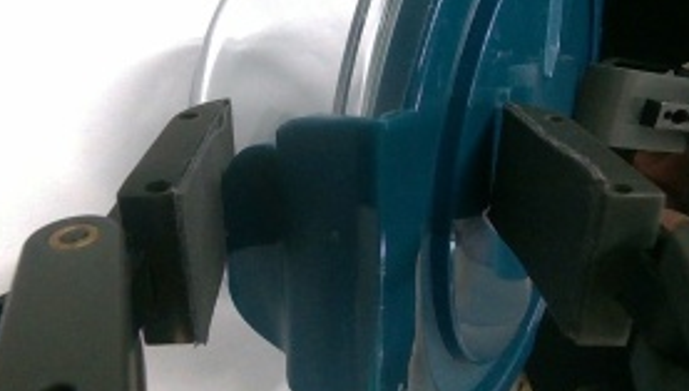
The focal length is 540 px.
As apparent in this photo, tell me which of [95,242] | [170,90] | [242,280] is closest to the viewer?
[95,242]

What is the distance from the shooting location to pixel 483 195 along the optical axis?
0.117 m

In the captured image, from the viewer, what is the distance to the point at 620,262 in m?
0.082

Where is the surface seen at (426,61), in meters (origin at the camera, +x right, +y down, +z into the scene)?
(0.013, -0.022, 0.088)

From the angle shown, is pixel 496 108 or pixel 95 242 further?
pixel 496 108

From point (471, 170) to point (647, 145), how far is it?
102 mm

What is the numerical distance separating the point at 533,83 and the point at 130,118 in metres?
0.111

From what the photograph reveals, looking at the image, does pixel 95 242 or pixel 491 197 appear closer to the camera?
pixel 95 242

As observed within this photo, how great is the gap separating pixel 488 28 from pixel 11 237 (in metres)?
0.110

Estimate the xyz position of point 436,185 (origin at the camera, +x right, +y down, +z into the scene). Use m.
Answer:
(0.017, -0.002, 0.101)

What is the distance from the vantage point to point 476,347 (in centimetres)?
14.6

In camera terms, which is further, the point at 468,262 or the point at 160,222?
the point at 468,262

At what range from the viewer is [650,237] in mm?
80

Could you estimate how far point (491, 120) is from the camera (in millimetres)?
114

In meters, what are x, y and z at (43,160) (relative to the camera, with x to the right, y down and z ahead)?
(-0.072, -0.008, 0.126)

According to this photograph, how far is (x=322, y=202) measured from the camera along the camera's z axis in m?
0.088

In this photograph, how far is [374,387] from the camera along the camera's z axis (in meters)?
0.095

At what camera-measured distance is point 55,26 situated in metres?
0.133

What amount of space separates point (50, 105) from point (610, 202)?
12.4 cm

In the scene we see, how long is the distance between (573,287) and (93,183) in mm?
112

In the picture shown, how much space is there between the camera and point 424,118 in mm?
90

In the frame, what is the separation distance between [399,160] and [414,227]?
14 millimetres

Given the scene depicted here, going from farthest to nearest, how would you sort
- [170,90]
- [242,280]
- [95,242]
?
[170,90] → [242,280] → [95,242]
